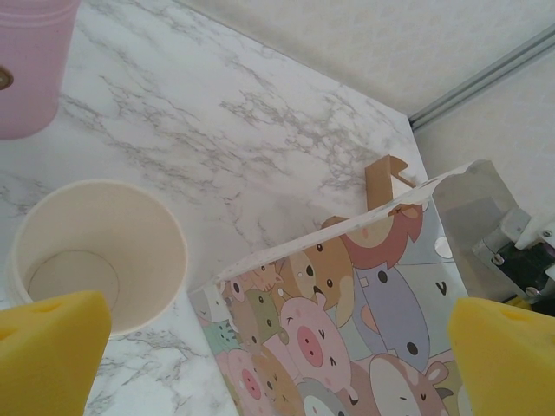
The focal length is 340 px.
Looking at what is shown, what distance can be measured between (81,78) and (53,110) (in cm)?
6.9

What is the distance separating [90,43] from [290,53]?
1.196ft

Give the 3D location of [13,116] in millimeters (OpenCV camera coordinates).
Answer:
(-217, -74, 277)

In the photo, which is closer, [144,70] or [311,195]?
[144,70]

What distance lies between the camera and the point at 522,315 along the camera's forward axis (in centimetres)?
7.9

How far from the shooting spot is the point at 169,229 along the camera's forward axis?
216 millimetres

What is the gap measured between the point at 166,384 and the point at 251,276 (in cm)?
14.2

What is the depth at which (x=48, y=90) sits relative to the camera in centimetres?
28.1

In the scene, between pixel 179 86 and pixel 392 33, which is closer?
pixel 179 86

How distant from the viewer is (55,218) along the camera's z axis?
0.193 m

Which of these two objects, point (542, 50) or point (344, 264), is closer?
point (344, 264)

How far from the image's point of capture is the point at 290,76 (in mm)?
613

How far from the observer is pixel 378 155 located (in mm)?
699

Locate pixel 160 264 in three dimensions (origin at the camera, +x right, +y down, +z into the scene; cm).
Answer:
(-7.7, 3.9, 22.7)

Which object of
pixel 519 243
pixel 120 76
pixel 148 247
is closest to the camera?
pixel 519 243

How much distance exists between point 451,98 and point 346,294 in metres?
0.820

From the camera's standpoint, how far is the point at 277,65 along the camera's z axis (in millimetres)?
604

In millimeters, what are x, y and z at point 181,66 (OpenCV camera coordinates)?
(-130, -193, 463)

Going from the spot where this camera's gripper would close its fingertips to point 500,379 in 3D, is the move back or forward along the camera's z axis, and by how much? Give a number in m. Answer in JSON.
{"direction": "back", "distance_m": 0.021}

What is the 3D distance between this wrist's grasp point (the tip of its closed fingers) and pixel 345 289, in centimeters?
10.4

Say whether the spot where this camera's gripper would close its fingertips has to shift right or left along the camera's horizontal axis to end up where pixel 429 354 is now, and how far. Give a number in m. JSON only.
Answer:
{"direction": "right", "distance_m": 0.071}

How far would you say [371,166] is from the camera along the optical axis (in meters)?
0.634

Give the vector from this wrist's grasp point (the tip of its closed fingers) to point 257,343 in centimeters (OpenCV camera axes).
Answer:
(-1.6, 8.0, 17.6)

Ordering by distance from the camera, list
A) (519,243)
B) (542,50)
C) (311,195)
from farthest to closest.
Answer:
(542,50)
(311,195)
(519,243)

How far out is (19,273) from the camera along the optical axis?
0.157 metres

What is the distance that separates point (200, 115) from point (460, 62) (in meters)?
0.617

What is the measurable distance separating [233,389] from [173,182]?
22.6 cm
